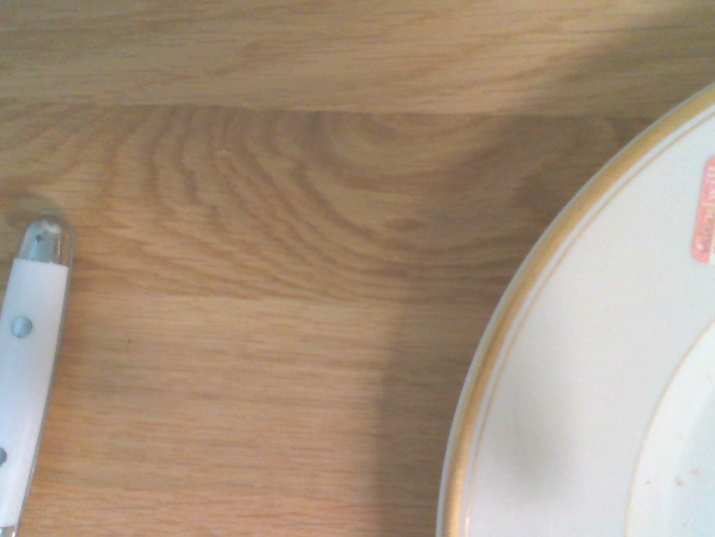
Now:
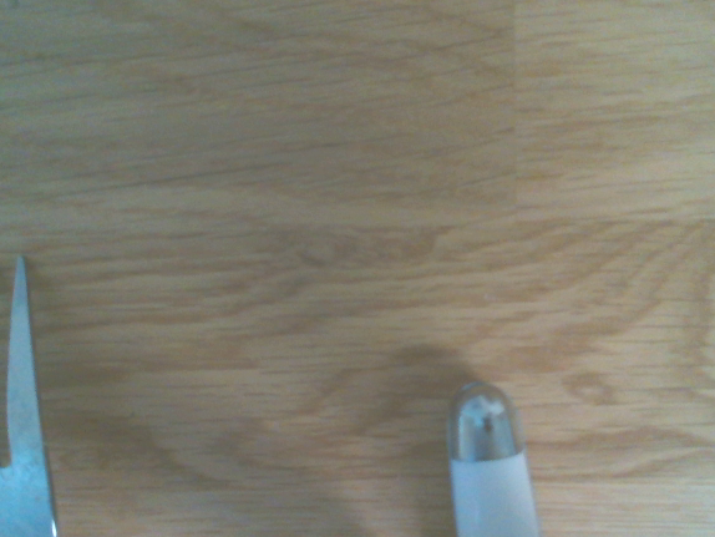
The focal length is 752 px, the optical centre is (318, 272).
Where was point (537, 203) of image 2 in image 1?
out of view
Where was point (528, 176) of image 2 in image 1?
out of view
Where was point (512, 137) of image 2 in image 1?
out of view
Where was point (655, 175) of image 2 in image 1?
[83, 70]
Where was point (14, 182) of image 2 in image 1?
out of view
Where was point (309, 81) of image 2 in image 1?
out of view
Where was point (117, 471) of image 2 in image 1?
out of view
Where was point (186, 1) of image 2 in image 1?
out of view
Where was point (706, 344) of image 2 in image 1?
[111, 194]
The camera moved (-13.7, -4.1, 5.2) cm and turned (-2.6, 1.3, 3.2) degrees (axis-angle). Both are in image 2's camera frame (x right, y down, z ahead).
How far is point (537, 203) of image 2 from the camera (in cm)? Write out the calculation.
In image 1: out of view, so can't triangulate
Depth by eye ≈ 14.8 cm
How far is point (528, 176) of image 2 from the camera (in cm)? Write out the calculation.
In image 1: out of view, so can't triangulate
Depth by eye ≈ 14.9 cm
